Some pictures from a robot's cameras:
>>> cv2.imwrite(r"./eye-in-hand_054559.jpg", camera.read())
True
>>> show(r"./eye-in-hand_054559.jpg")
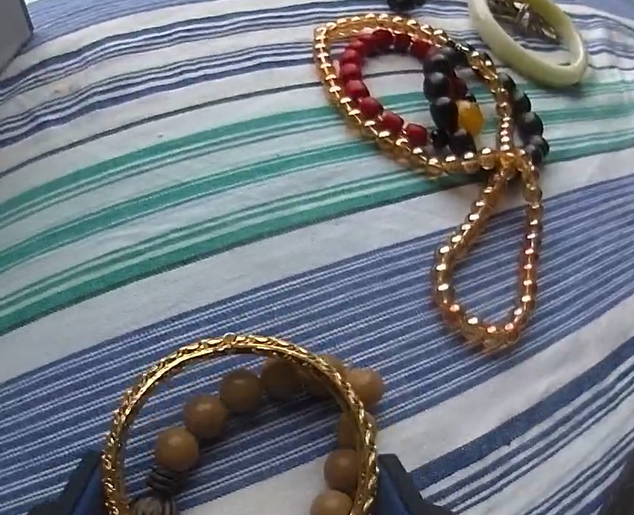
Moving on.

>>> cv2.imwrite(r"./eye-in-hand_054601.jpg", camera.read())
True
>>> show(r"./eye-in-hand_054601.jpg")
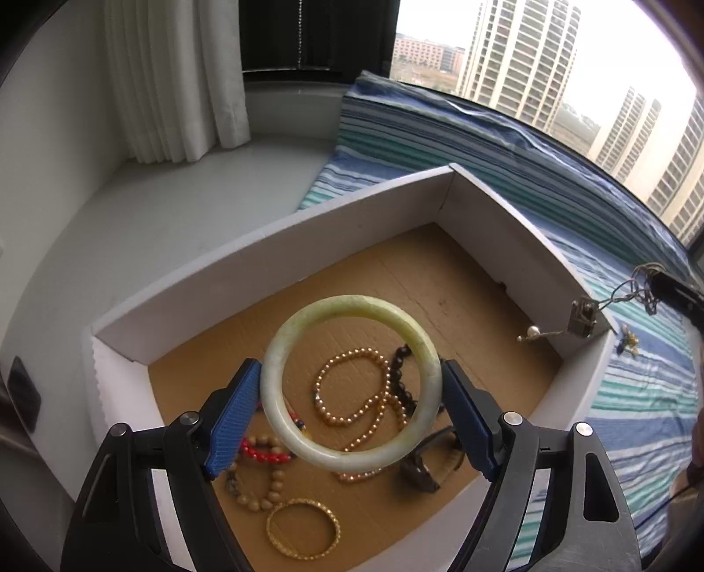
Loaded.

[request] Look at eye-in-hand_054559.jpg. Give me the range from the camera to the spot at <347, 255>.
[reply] 15.2 cm
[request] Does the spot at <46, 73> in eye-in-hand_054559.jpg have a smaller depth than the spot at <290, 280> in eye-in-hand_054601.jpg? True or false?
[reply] true
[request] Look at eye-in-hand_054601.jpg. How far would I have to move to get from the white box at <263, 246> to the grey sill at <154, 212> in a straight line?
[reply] 31.3 cm
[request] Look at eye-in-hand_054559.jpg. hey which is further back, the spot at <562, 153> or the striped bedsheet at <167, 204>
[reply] the spot at <562, 153>
